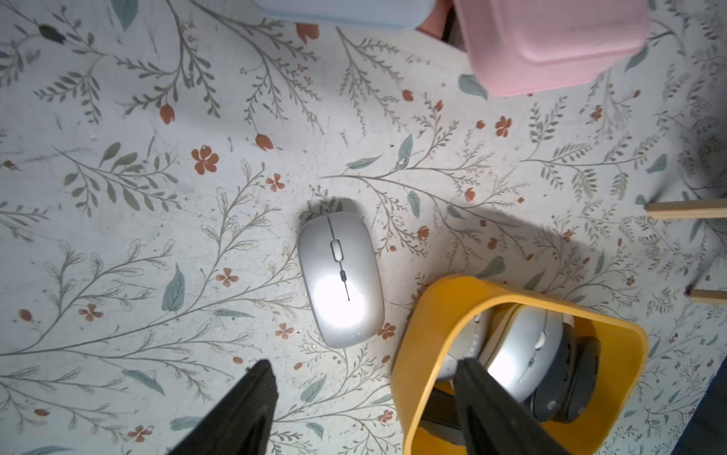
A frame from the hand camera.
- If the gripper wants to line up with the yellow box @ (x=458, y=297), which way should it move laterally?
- right
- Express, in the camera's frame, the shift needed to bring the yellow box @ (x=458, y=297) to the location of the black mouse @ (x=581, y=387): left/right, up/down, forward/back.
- right 139 millimeters, down 95 millimeters and forward 52 millimeters
